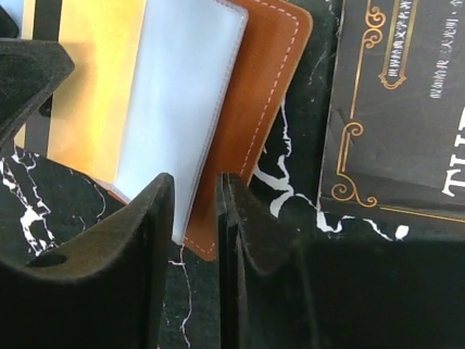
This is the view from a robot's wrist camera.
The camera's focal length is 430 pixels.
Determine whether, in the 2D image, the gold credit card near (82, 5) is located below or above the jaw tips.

above

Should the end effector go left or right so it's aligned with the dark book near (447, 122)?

right

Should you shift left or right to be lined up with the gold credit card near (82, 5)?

left

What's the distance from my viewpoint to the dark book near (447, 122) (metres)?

0.147

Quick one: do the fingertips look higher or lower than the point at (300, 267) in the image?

higher

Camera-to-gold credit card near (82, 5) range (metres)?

0.158

